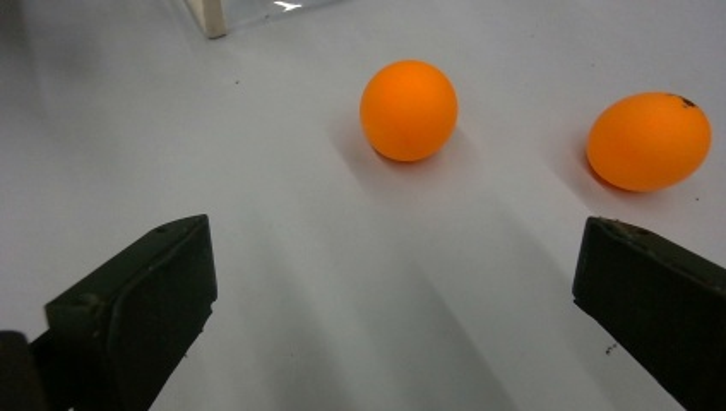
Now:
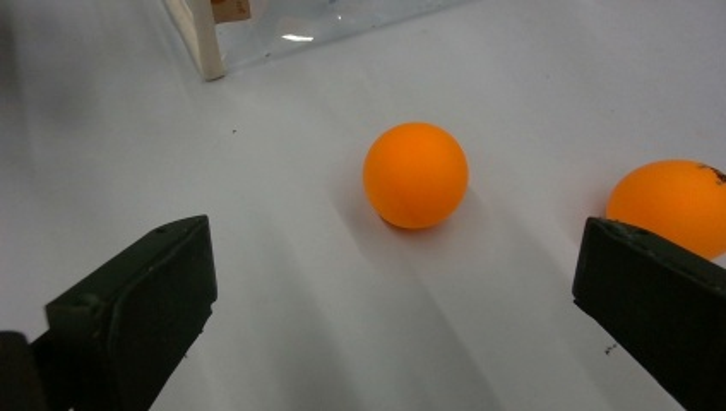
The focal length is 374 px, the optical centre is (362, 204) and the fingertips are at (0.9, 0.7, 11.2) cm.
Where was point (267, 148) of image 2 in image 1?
[269, 96]
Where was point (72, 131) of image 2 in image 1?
[82, 82]
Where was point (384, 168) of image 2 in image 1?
[380, 102]
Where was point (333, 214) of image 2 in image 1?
[331, 153]
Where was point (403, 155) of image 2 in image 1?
[398, 89]
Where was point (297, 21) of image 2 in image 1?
out of view
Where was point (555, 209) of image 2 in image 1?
[540, 147]
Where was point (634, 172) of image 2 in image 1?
[610, 106]
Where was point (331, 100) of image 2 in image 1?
[327, 55]
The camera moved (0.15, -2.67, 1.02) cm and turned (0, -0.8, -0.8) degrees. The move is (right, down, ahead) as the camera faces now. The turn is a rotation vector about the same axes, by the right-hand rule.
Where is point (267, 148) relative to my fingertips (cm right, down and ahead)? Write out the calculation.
Same point in image 1: (269, 96)
Lens distortion: small
Corrected for the turn = (269, 96) rotated by (0, 0.8, 0.8) degrees = (276, 95)
Disparity in y = 95 - 148 = -53 px
Pixels from centre = 95 - 204 = -109 px
Depth = (focal length * move down - pixels from centre * move ahead) / disparity = (374 * (-2.67) - (-109) * 1.02) / (-53) = (-998.58 - (-111.18)) / (-53) = -887.4 / (-53) = 16.7 cm
Right of the camera = (x - centre x) * depth / focal length = (267 - 362) * 16.7 / 374 = -4.2 cm
Down from the camera = (y - centre y) * depth / focal length = (148 - 204) * 16.7 / 374 = -2.5 cm
Offset = (right, down, depth) - fingertips = (-4.2, -2.5, 16.7) - (0.9, 0.7, 11.2) = (-5.1, -3.2, 5.5) cm
Between the fingers? no
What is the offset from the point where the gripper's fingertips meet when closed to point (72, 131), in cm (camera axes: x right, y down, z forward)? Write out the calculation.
Same point in image 1: (82, 82)
Lens distortion: small
Corrected for the turn = (82, 82) rotated by (0, 0.8, 0.8) degrees = (92, 79)
Disparity in y = 79 - 131 = -52 px
Pixels from centre = 79 - 204 = -125 px
Depth = (focal length * move down - pixels from centre * move ahead) / disparity = (374 * (-2.67) - (-125) * 1.02) / (-52) = (-998.58 - (-127.5)) / (-52) = -871.08 / (-52) = 16.8 cm
Right of the camera ~ -13.2 cm
Down from the camera ~ -3.4 cm
Offset = (right, down, depth) - fingertips = (-13.2, -3.4, 16.8) - (0.9, 0.7, 11.2) = (-14.1, -4.1, 5.6) cm
Between the fingers? no
